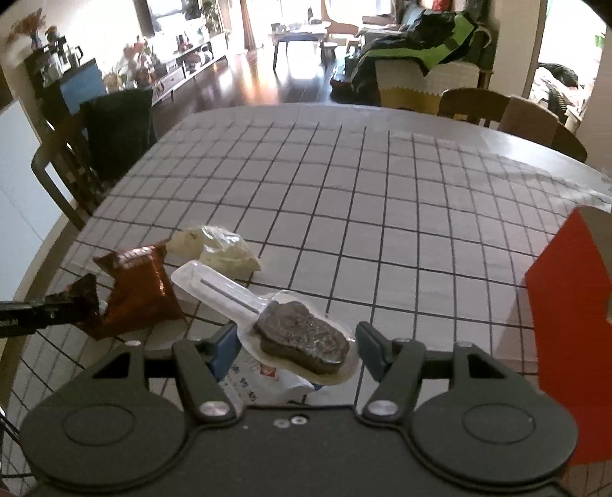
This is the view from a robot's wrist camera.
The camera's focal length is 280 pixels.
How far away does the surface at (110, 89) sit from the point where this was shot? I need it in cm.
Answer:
~164.7 cm.
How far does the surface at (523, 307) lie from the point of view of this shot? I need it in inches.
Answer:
~8.5 in.
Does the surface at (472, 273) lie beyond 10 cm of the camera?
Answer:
Yes.
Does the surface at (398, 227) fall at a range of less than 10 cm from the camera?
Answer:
No.
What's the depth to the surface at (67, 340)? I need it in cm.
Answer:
~23.0 cm.
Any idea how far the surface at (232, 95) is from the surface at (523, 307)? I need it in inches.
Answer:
~115.7 in.
